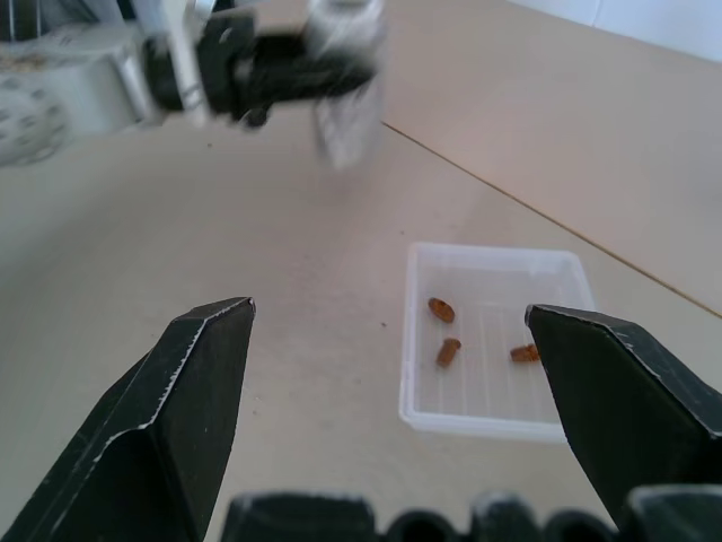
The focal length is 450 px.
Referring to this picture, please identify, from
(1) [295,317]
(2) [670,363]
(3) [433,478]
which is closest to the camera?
(2) [670,363]

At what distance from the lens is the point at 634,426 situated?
6.9 centimetres

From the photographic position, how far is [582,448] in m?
0.082

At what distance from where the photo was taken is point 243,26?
247mm

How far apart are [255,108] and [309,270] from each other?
116 millimetres

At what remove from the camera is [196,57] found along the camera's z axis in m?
0.246

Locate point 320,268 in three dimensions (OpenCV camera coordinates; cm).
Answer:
(-2.5, -0.2, 32.6)

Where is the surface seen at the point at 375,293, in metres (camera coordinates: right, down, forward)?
(0.014, 0.015, 0.311)

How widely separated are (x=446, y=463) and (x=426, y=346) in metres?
0.073

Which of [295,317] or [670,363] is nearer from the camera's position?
[670,363]

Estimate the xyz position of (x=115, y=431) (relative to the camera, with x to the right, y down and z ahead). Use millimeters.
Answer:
(-31, 21, 57)

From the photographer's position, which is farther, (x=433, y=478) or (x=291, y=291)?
(x=291, y=291)

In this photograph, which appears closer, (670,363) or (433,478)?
(670,363)

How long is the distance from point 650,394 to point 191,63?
0.263 m

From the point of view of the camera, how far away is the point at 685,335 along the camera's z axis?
28.2cm

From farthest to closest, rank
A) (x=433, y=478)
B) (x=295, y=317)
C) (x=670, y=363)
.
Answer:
(x=295, y=317) → (x=433, y=478) → (x=670, y=363)

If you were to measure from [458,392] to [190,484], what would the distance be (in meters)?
0.215

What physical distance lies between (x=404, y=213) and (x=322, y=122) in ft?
0.359

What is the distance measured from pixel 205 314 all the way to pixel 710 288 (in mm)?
354

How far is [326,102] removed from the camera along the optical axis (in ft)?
0.895

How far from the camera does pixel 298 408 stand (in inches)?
10.08

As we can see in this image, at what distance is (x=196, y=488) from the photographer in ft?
0.223

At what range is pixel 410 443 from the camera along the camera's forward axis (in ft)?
0.790
